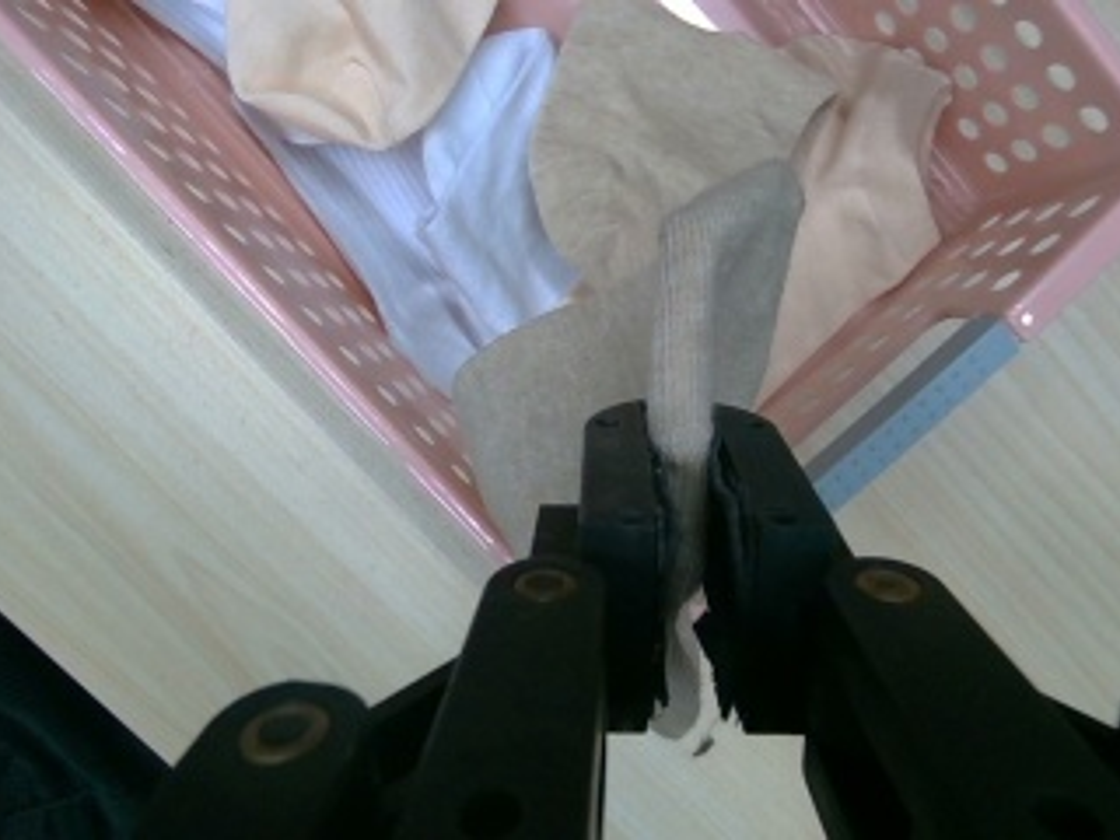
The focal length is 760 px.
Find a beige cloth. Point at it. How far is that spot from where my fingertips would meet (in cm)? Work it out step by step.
Where the fingertips would meet: pixel (667, 463), depth ~ 11.2 cm
Beige cloth: pixel (348, 64), depth ~ 24.6 cm
Forward = object depth - fingertip depth = 24.6 - 11.2 = 13.4 cm
Right of the fingertips ~ -9.3 cm
Down from the fingertips ~ -12.2 cm
Distance = sqrt(forward**2 + right**2 + down**2) = sqrt(13.4**2 + (-9.3)**2 + (-12.2)**2) = 20.4 cm
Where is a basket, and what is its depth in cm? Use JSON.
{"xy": [1055, 169], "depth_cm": 23.5}
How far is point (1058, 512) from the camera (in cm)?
29.7
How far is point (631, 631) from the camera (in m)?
0.080
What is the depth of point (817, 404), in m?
0.248
